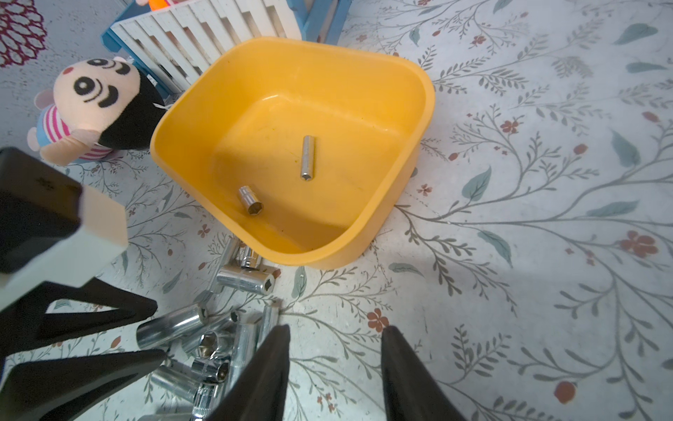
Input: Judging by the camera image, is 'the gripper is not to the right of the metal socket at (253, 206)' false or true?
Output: False.
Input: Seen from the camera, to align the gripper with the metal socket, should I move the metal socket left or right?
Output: Right.
